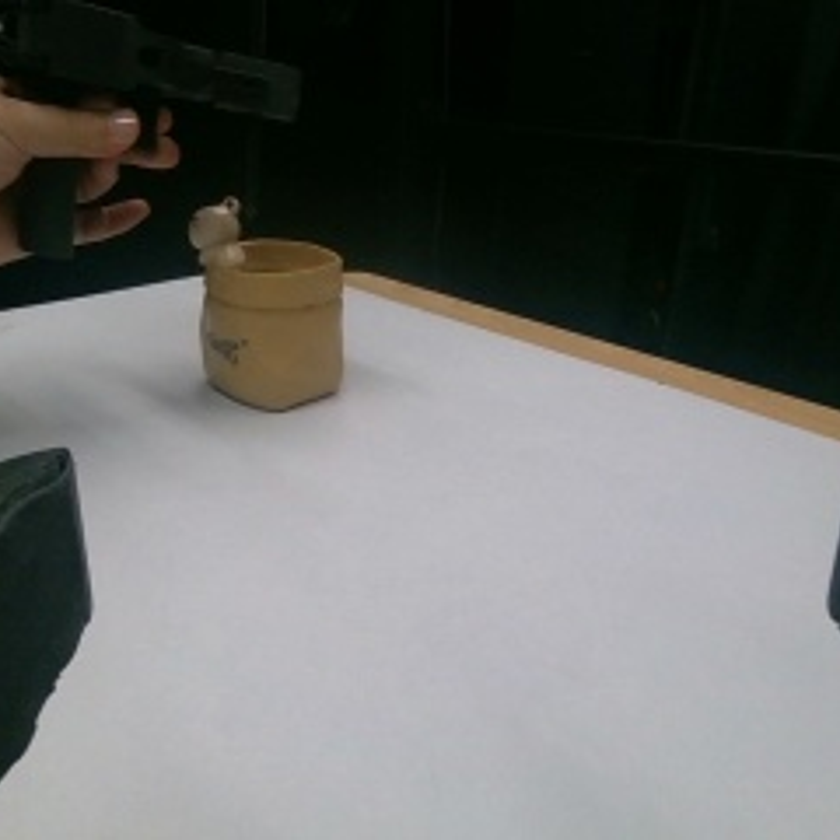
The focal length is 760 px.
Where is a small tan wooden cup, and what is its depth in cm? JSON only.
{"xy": [271, 302], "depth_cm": 38.8}
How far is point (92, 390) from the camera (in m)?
0.43
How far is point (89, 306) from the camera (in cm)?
57.7
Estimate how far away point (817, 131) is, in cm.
167.3
